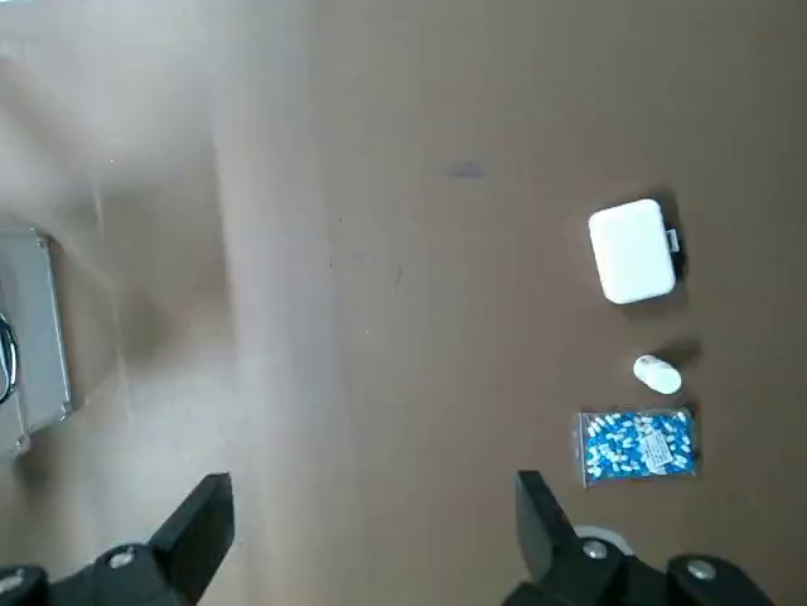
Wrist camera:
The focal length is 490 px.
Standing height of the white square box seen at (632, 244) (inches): 1.3
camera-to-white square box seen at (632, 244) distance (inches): 21.3
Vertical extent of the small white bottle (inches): 2.1
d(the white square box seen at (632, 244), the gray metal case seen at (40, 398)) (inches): 28.7
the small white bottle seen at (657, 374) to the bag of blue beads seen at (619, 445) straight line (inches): 4.2
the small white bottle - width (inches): 1.3
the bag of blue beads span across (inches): 3.2
